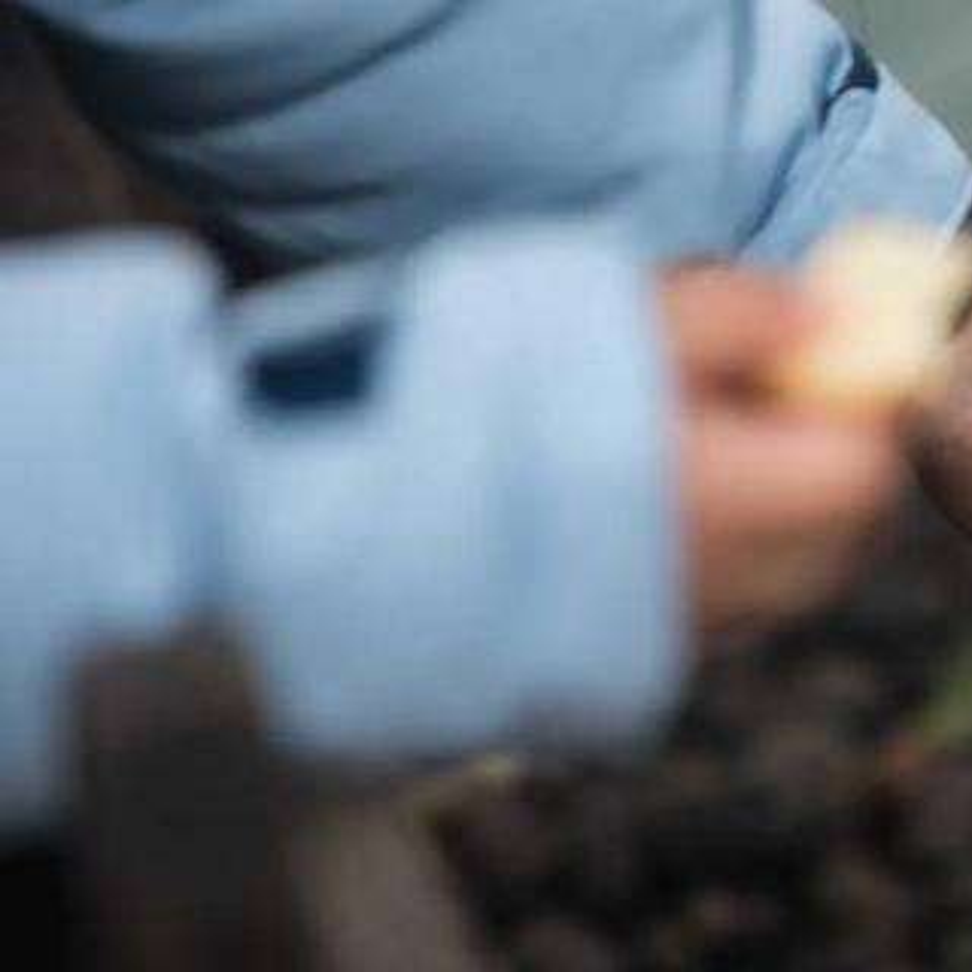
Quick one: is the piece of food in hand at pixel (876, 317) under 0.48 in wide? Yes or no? No.
